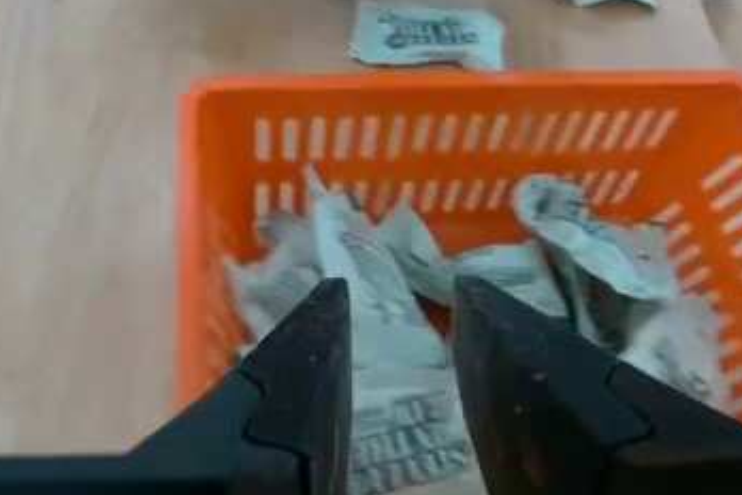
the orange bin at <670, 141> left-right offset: Right: 86 millimetres
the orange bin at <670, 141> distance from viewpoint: 197 millimetres
